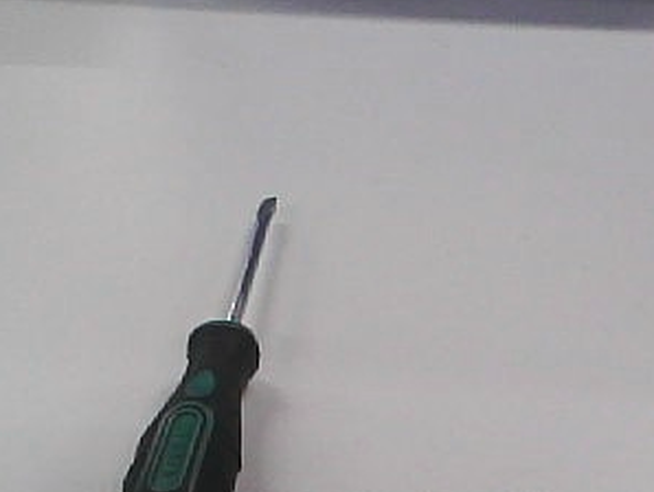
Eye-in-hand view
Looking from the camera, how much further away is the table located at (591, 244) than the green-handled screwdriver located at (178, 466), in cm? Format: JSON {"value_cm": 13.7}
Length of the straight line joining the spot at (576, 343) and the table located at (591, 244), in cm? Format: JSON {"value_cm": 6.8}
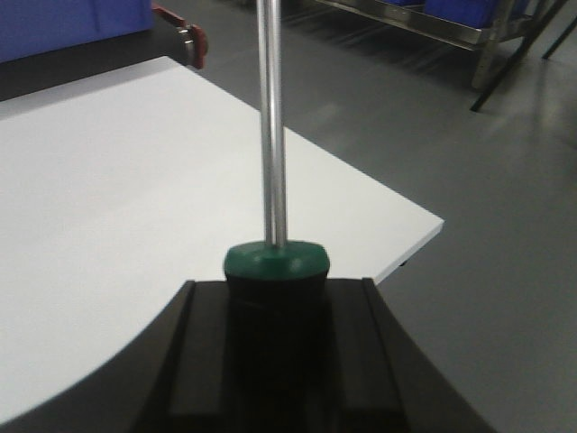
Looking from the camera, how much further away is the spot at (465, 107) than the spot at (334, 358), in cm? Format: JSON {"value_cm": 233.3}
Length of the straight line joining the white table located at (108, 180) and the spot at (390, 334), in cm? Format: JSON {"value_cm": 60.1}
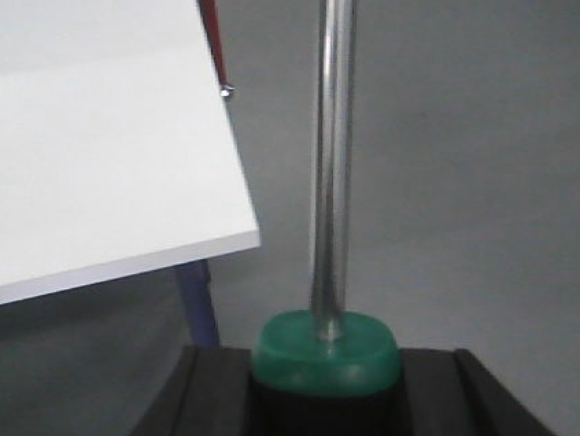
Length of the straight line joining the spot at (305, 432) and the blue table leg located at (199, 300), in cm? Format: JSON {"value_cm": 76.9}
